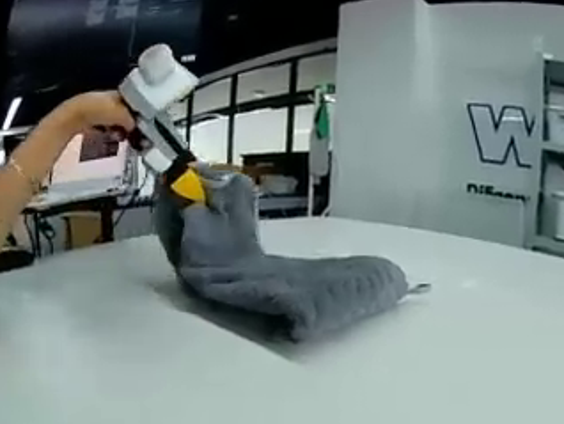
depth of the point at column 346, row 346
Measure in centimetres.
Approximately 29.0 cm.
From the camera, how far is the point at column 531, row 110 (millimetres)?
Approximately 2124 mm.
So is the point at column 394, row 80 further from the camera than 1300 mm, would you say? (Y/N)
Y.
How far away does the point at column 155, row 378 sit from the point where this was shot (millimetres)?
Approximately 235 mm.
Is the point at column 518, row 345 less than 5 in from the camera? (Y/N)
N.
